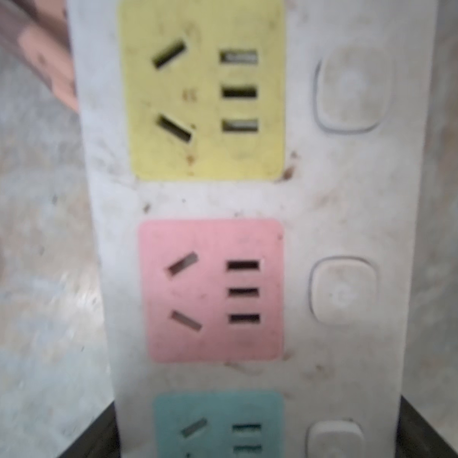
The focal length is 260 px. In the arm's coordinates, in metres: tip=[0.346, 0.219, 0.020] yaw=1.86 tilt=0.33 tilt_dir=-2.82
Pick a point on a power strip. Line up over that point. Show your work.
Power strip: at (224, 186)
Spot straight below the gripper: (257, 380)
Gap right in the picture ≈ -0.008 m
Gap up in the picture ≈ 0.067 m
Picture right, in the arm's axes = (cos(yaw), sin(yaw)) = (cos(1.86), sin(1.86)) = (-0.285, 0.958)
Picture up, in the arm's axes = (-sin(yaw), cos(yaw)) = (-0.958, -0.285)
Move = gap right · picture right + gap up · picture up = -0.008 · (-0.285, 0.958) + 0.067 · (-0.958, -0.285) = (-0.062, -0.027) m
New position = tip + move = (0.346, 0.219) + (-0.062, -0.027) = (0.284, 0.192) m
Length of the move = √((-0.062)² + (-0.027)²) = 0.068 m
Lined up before moving (within 0.02 m)? 0.068 ≥ 0.02, so no
